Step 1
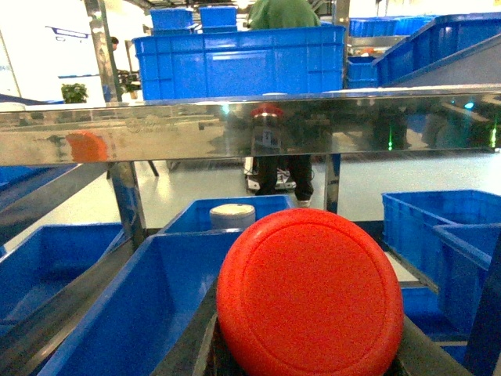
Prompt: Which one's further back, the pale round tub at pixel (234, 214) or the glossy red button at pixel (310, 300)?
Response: The pale round tub.

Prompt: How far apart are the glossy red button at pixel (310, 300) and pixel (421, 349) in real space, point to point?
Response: Around 2.4cm.

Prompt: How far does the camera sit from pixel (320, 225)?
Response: Around 6.7cm.

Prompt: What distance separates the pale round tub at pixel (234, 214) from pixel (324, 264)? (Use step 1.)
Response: Around 89.6cm.

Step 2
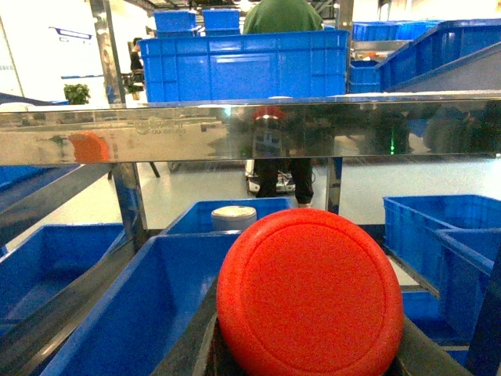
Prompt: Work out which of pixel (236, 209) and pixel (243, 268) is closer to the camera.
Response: Pixel (243, 268).

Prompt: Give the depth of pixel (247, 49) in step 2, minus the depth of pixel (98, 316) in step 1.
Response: 25.7cm.

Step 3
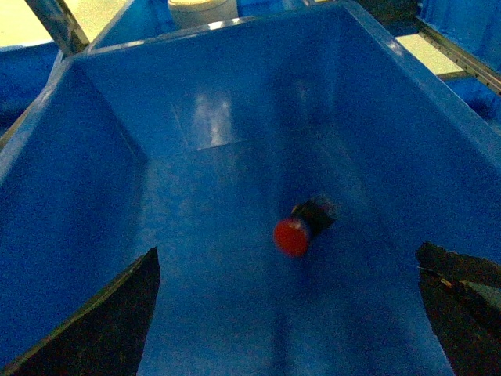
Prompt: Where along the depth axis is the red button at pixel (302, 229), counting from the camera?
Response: Around 32.1cm.

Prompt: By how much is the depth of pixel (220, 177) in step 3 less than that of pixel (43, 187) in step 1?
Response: 19.5cm.

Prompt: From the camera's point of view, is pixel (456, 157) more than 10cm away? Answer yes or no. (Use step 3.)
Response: Yes.

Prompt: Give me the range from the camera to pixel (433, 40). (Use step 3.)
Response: Around 73.3cm.

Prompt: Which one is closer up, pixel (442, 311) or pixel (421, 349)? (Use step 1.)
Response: Pixel (421, 349).

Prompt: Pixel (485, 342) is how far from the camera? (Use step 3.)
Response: Around 7.2cm.

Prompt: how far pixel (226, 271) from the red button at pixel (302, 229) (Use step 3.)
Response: Around 9.7cm.

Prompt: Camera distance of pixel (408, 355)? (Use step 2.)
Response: Around 6.2cm.

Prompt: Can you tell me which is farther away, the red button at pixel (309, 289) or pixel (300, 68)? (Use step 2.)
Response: Pixel (300, 68).

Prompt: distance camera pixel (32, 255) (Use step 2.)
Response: Around 111.5cm.

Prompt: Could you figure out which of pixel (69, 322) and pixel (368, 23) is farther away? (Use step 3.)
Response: Pixel (368, 23).

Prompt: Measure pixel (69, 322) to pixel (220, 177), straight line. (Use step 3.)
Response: Around 38.4cm.

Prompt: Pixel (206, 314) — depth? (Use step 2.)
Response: Around 6.8cm.

